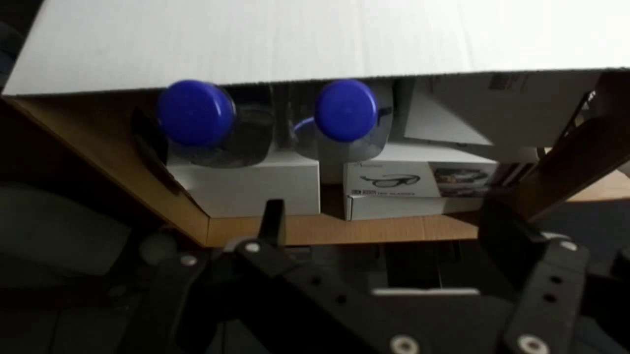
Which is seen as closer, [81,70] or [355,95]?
[355,95]

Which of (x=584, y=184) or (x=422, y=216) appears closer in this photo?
(x=584, y=184)

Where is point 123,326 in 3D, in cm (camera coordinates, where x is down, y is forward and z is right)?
(132.0, 319.5, -171.5)

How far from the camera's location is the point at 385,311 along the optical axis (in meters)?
0.08

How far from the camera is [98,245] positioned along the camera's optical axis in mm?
2486

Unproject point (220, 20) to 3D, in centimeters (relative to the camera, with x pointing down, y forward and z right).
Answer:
(-8.5, 19.5, -5.2)

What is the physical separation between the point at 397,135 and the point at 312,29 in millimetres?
179

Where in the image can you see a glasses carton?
(393, 182)

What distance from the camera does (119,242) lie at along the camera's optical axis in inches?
107.14

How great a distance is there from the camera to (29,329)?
3244 millimetres

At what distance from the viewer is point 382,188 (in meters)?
0.39

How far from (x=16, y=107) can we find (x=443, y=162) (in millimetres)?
311

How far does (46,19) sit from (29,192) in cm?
210.6

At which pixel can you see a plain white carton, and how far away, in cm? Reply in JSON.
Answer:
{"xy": [256, 189], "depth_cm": 38.4}

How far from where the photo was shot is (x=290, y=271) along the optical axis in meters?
0.10

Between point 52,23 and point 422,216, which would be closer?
point 52,23

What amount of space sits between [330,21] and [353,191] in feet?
0.75

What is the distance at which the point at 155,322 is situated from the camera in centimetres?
8.4

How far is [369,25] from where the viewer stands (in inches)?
7.38
